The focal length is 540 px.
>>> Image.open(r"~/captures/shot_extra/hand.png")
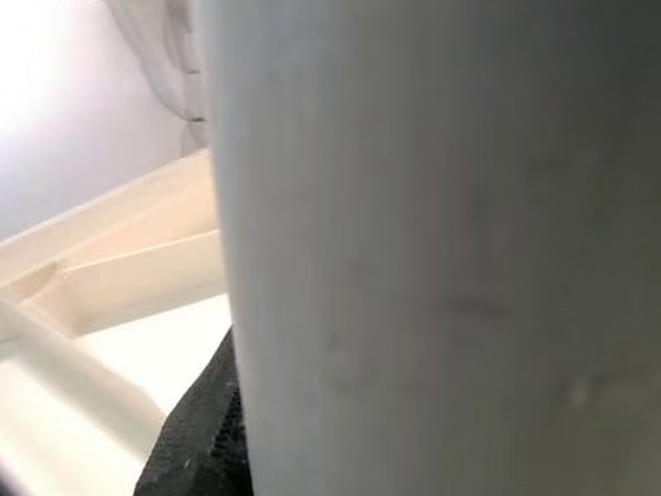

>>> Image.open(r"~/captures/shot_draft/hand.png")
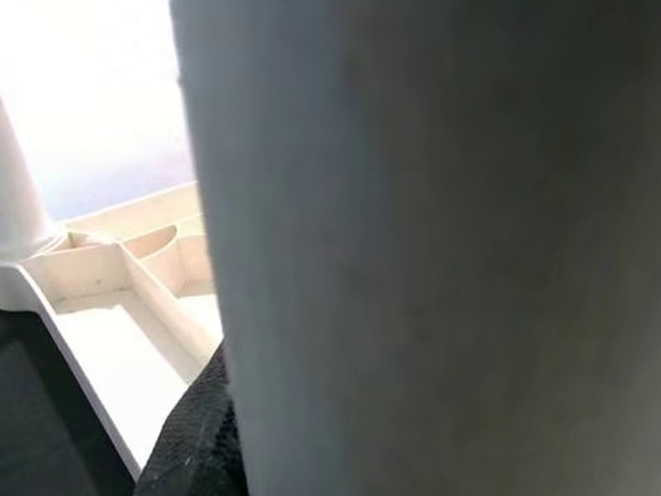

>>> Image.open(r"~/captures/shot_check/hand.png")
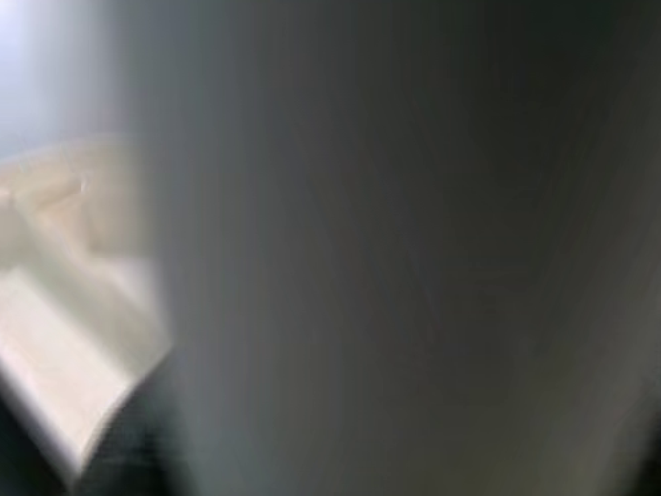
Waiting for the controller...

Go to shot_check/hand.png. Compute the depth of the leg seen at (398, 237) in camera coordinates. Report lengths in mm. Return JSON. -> {"value_mm": 49}
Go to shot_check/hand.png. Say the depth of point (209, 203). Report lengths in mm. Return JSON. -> {"value_mm": 55}
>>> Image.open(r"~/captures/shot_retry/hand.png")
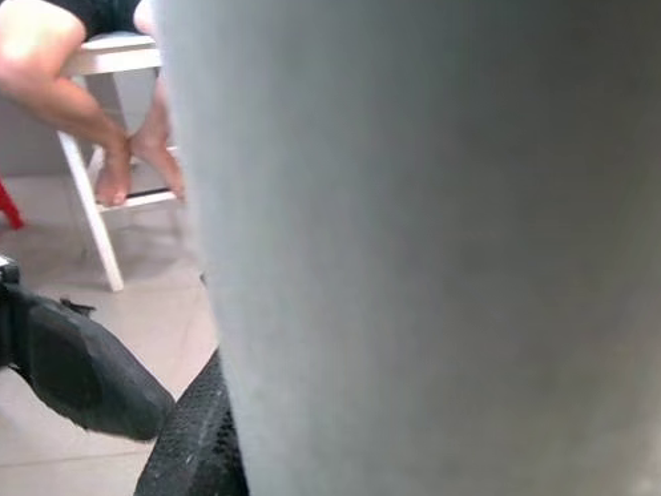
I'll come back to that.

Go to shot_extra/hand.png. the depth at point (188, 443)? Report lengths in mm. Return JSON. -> {"value_mm": 65}
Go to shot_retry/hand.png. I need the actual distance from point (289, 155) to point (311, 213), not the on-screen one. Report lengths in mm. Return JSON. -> {"value_mm": 5}
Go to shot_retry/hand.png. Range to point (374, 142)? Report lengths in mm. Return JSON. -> {"value_mm": 43}
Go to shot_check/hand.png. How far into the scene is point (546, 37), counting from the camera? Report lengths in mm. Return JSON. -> {"value_mm": 42}
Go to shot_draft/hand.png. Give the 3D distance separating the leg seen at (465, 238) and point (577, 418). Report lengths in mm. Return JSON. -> {"value_mm": 23}
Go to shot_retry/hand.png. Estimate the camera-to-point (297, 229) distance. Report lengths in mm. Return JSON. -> {"value_mm": 48}
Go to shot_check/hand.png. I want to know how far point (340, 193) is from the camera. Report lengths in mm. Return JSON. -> {"value_mm": 48}
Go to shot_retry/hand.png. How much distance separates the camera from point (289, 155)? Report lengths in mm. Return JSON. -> {"value_mm": 46}
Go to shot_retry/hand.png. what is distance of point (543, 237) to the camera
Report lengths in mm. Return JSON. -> {"value_mm": 44}
